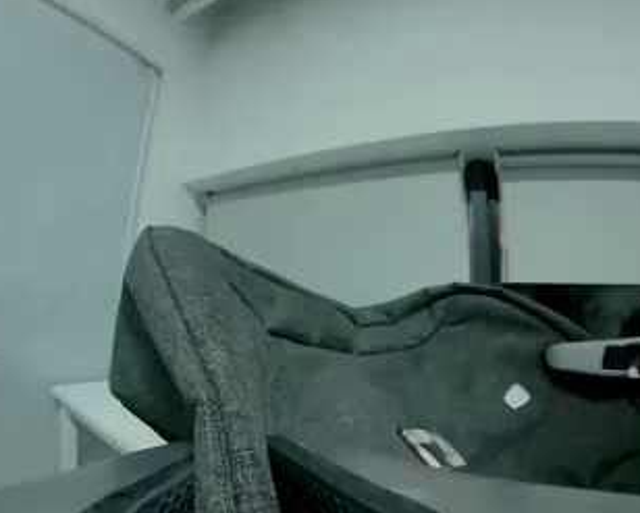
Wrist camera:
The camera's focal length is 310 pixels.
Estimate depth: the surface at (x=481, y=113).

41 in

Which is nearer to us in this shot, the surface at (x=86, y=318) or the surface at (x=285, y=229)?

the surface at (x=86, y=318)

how far away is the surface at (x=30, y=335) from the camera in this shot

31 in

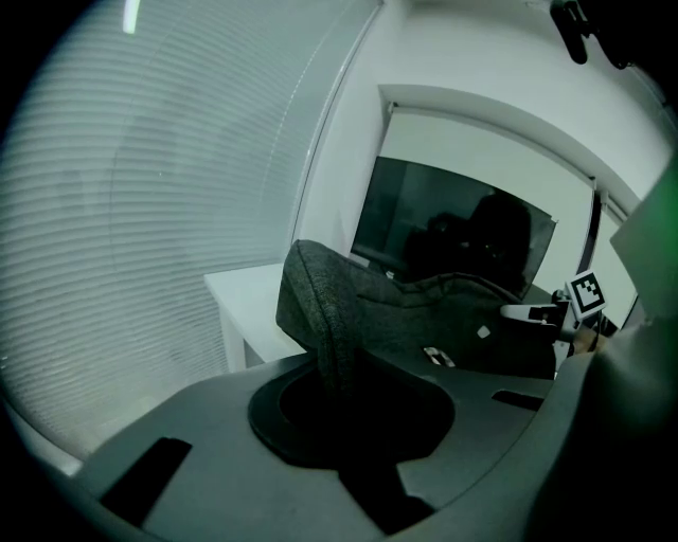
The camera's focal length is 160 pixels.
Estimate depth: the surface at (x=252, y=145).

13 in

Which is nearer to us in this shot, the surface at (x=269, y=200) or the surface at (x=251, y=178)?

the surface at (x=251, y=178)

how far away is the surface at (x=195, y=294) from the camera in this shot

15 in

